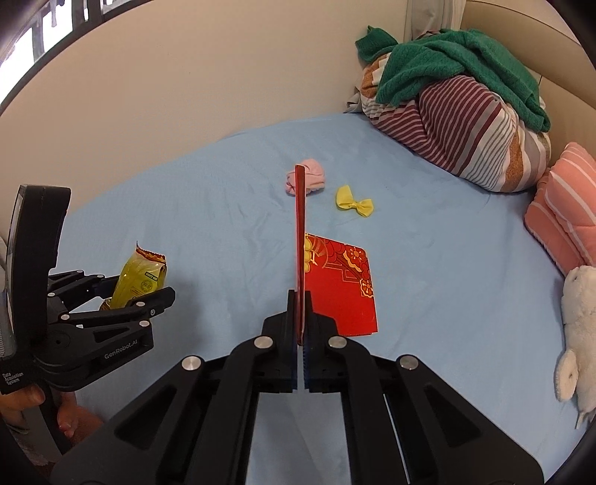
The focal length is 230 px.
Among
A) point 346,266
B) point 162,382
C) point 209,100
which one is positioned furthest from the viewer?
point 209,100

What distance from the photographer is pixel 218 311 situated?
0.834 feet

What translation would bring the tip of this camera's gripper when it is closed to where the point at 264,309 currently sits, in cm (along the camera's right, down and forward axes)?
(-4.0, 4.3, 12.5)

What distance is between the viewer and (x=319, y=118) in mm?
626

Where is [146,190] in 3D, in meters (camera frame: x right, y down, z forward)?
(-0.365, -0.121, 0.456)

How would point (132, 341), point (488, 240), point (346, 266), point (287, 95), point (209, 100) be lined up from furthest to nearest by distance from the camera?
point (287, 95), point (209, 100), point (488, 240), point (346, 266), point (132, 341)

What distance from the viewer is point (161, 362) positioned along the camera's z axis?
8.19 inches

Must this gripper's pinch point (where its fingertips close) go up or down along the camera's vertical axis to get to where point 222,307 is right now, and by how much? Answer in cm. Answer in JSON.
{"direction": "down", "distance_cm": 4.4}

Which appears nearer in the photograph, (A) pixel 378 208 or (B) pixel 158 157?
(A) pixel 378 208

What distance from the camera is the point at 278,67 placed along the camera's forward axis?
0.51 m

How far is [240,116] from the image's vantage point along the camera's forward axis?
1.869ft

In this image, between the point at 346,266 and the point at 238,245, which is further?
the point at 238,245

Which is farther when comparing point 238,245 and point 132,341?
point 238,245

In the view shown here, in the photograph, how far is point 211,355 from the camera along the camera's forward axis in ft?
0.72

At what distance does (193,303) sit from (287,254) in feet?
0.46

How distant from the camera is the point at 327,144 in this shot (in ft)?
1.65

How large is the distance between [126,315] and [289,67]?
0.68 metres

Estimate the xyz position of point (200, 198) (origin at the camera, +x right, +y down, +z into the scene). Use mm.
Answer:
(-185, -79, 404)

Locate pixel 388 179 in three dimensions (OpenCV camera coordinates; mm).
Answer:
(170, -116, 402)

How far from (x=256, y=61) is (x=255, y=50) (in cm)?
3.2

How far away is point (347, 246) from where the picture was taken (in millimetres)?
196

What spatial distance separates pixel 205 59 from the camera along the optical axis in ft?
1.36

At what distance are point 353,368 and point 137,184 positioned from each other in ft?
2.09

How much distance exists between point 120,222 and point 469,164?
29.66 inches

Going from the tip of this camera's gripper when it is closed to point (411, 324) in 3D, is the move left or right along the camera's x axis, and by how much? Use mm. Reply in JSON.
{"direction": "right", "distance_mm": 128}

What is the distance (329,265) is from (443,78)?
485 millimetres

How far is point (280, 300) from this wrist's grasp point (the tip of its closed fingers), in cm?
13.7
